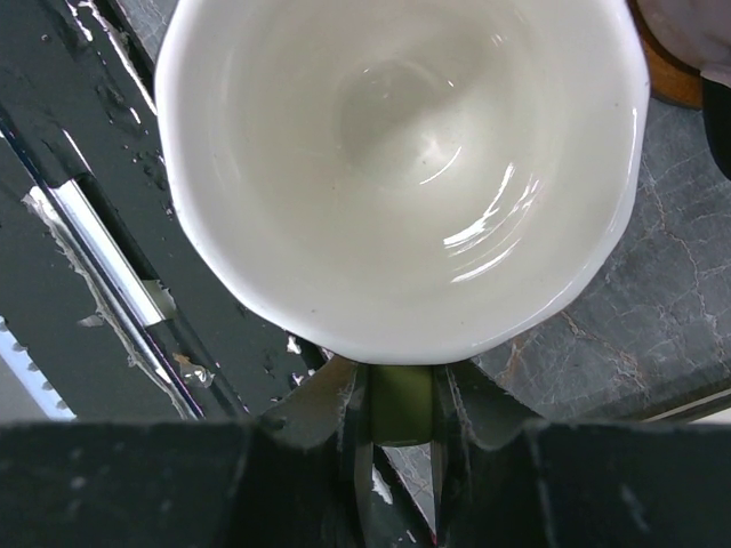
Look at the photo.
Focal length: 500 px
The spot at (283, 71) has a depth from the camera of 10.2 cm.
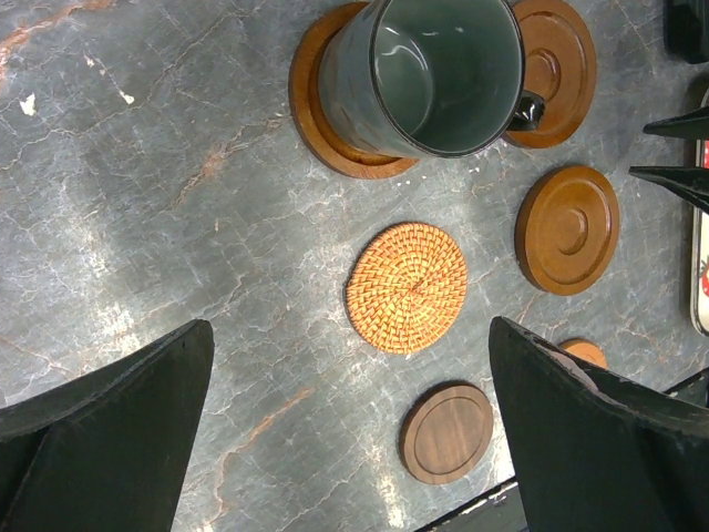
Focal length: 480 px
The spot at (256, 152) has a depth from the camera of 29.7 cm.
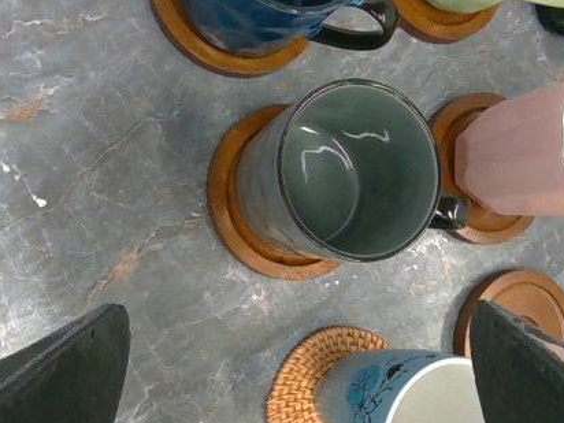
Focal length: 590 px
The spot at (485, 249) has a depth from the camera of 42.9 cm.
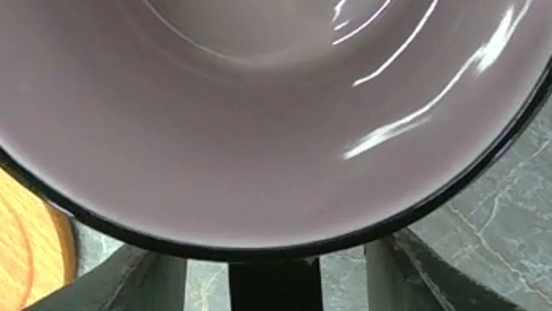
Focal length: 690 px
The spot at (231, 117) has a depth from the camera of 11.5 cm.
